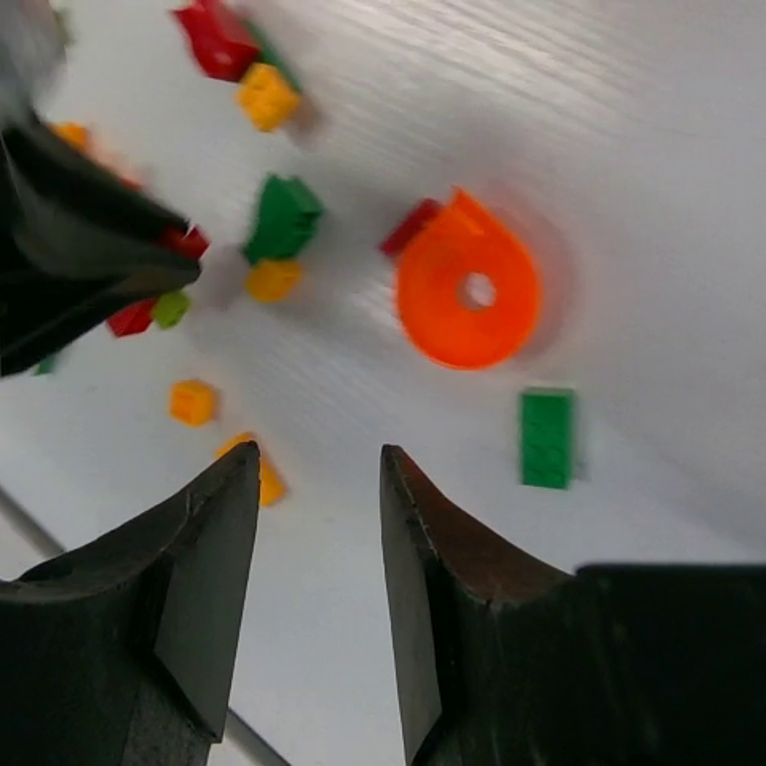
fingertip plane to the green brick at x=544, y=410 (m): 0.04
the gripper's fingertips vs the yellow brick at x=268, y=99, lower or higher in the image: lower
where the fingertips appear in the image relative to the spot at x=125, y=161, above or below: below
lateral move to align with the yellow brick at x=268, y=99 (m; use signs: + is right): -0.02
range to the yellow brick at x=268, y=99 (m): 0.21
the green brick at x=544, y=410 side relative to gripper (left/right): right
